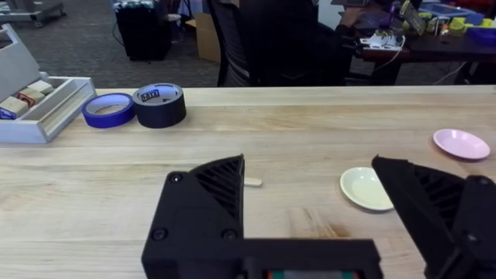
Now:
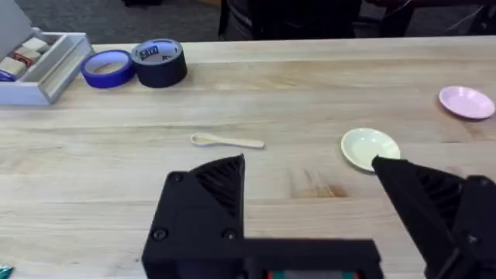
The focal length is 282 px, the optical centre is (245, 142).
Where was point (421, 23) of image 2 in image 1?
[408, 79]
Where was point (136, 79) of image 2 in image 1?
[135, 120]
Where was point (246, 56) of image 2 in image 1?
[244, 100]
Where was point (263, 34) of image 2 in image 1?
[259, 85]
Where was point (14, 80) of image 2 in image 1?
[14, 118]
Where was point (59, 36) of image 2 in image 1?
[64, 80]
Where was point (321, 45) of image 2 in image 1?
[315, 91]
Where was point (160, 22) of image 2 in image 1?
[162, 75]
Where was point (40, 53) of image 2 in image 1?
[44, 95]
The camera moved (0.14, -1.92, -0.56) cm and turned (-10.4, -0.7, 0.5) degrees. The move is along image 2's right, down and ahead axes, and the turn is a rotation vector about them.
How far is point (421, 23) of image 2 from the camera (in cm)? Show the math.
In image 1: (408, 79)
Lens distortion: small
With the camera's turn undone = (408, 79) rotated by (10.4, 0.7, -0.5) degrees = (422, 20)
Disparity in y = 20 - 23 = -3 px, too small to triangulate
Depth ≈ 235.1 cm
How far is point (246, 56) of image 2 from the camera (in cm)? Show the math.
In image 1: (244, 100)
Lens distortion: small
With the camera's turn undone = (244, 100) rotated by (10.4, 0.7, -0.5) degrees = (247, 46)
Disparity in y = 46 - 56 = -10 px
Pixels from centre = 46 - 142 = -96 px
Depth = (focal length · move down - pixels from centre · move ahead) / disparity = (282 · (-1.92) - (-96) · (-0.56)) / (-10) = (-541.44 - 53.76) / (-10) = -595.2 / (-10) = 59.5 cm
